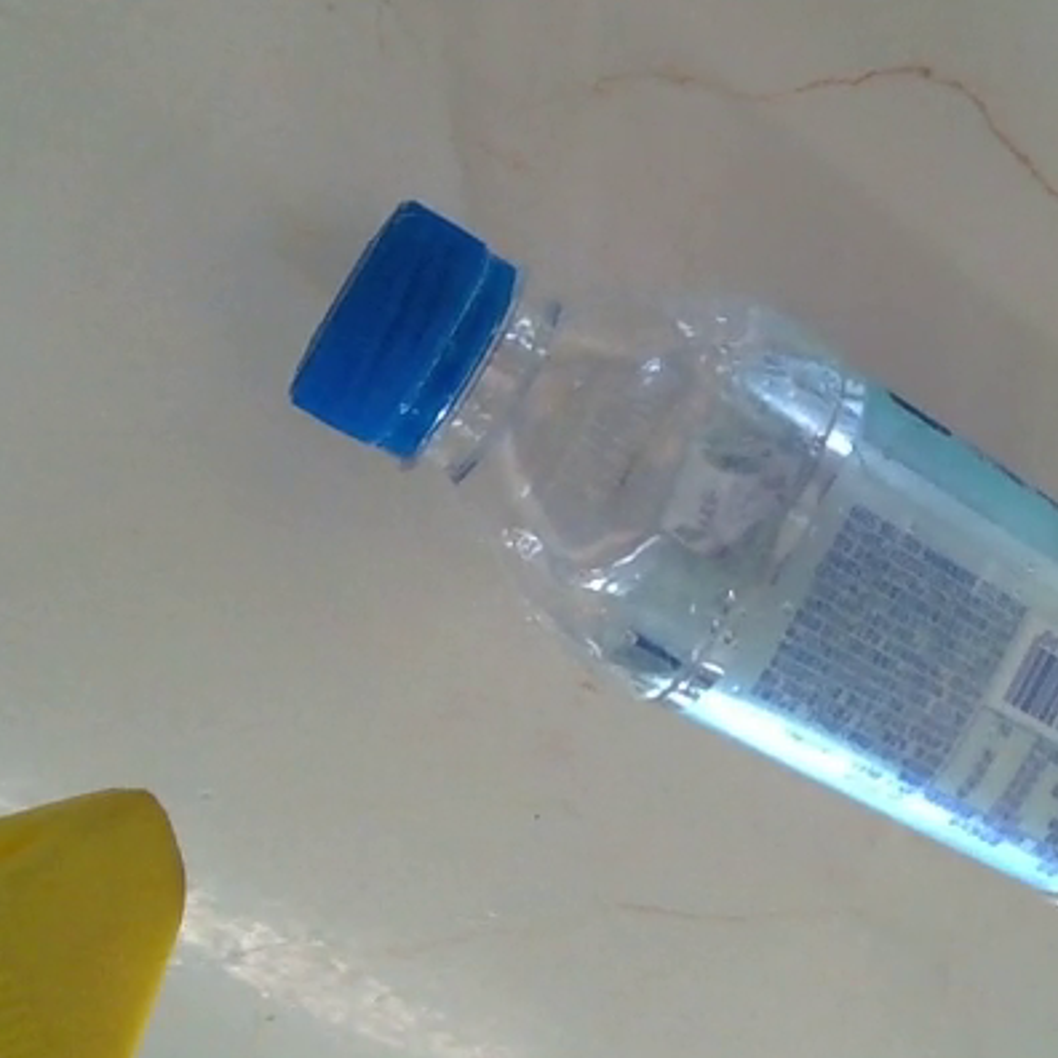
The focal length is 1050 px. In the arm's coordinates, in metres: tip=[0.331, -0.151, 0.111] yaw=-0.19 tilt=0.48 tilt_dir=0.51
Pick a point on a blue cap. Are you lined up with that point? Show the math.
Blue cap: at (415, 319)
Going straight down, the gripper lands at: (490, 582)
Error right in the image: about -0.016 m
Error up in the image: about 0.046 m
Image right, in the arm's axes = (cos(yaw), sin(yaw)) = (cos(-0.19), sin(-0.19)) = (0.982, -0.189)
Image up, in the arm's axes = (-sin(yaw), cos(yaw)) = (0.189, 0.982)
Move = error right * image right + error up * image up = -0.016 * (0.982, -0.189) + 0.046 * (0.189, 0.982) = (-0.007, 0.048) m
Target = tip + move = (0.331, -0.151) + (-0.007, 0.048) = (0.324, -0.103) m
Distance to move = sqrt((-0.007)^2 + 0.048^2) = 0.049 m
Lined up (within 0.02 m)? 0.049 >= 0.02, so no
